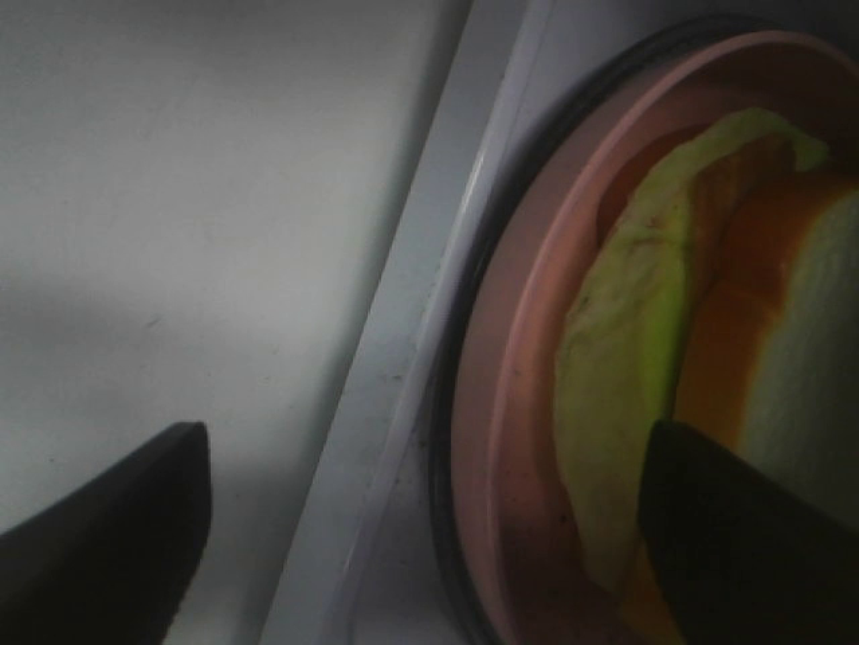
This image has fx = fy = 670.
how far to the sandwich at (752, 336) from the fingertips
Roughly is fine. Tell me briefly.

The distance from the fingertips to the sandwich at (752, 336) is 0.11 m.

